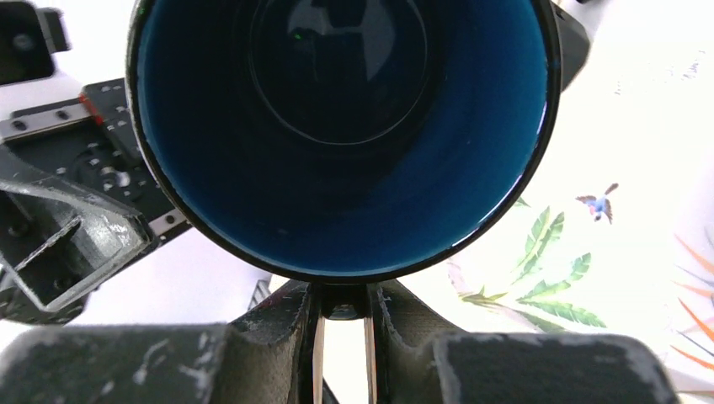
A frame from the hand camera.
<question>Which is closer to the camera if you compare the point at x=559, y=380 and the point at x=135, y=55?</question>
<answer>The point at x=559, y=380 is in front.</answer>
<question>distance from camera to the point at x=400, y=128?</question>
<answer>Its depth is about 14.7 centimetres.</answer>
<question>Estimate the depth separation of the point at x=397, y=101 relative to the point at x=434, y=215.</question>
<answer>It's 3.9 centimetres farther away.</answer>
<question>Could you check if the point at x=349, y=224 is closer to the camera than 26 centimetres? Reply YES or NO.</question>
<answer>YES</answer>
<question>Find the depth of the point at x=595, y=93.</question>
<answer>That's 30.2 centimetres.</answer>
